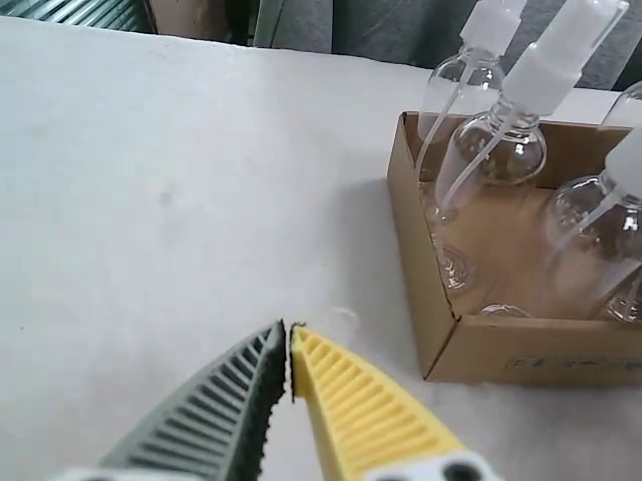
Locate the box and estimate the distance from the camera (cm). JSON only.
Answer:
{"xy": [441, 332], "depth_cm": 18.3}

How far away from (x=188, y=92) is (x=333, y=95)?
0.12 m

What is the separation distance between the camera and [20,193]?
269mm

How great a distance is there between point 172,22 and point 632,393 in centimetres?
123.7

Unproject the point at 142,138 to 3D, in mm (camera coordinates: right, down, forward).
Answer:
(-123, -71, 314)

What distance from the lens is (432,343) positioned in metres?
0.19

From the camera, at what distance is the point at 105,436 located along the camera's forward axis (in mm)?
182

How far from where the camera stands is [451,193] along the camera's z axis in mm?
208

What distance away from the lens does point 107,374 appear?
0.654 ft

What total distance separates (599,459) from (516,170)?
12.5cm

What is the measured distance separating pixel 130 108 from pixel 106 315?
7.17 inches

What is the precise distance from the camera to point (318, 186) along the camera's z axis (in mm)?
296

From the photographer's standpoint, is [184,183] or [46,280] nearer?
[46,280]

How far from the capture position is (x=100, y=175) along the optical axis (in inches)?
11.23

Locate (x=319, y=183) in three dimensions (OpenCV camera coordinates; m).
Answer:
(-0.001, -0.038, 0.298)

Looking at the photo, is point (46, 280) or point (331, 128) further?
point (331, 128)

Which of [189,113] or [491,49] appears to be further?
[189,113]

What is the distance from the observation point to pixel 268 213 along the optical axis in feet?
0.90
